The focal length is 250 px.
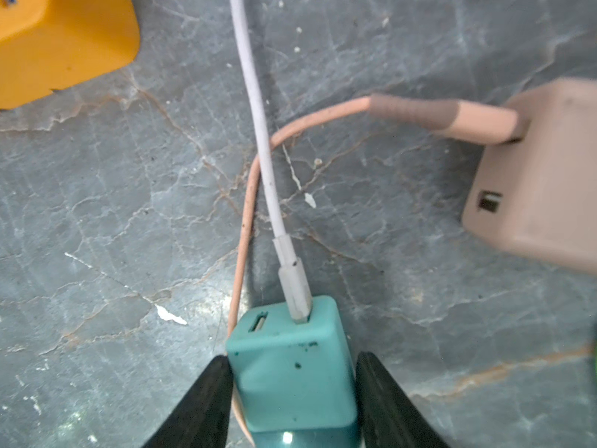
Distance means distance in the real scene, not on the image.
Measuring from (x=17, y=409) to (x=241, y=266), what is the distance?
7.14 inches

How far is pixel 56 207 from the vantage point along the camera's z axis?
0.113 meters

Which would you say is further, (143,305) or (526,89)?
(143,305)

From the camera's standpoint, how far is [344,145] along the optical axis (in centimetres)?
8.9

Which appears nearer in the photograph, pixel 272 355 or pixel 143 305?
pixel 272 355

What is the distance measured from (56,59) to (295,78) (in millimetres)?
81

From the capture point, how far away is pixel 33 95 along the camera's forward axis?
99mm

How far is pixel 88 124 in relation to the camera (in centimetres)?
10.2

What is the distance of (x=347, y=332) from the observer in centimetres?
10.5

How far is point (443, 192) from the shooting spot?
87 millimetres

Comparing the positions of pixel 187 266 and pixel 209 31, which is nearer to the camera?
pixel 209 31

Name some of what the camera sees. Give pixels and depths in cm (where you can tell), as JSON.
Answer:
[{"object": "beige charger", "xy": [571, 182], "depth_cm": 5.9}, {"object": "teal charger", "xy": [292, 369], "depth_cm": 7.6}, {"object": "grey table", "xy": [60, 252], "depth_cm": 11.9}, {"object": "white cable", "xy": [261, 135]}]

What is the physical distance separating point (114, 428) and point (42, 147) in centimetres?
14.5

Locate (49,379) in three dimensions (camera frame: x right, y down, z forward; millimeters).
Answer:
(-143, 83, 141)

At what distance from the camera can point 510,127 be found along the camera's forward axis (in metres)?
0.064

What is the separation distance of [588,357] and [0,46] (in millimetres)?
214

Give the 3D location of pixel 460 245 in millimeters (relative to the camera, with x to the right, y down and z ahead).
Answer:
(58, 7, 90)

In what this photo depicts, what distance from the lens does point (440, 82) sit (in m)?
0.080
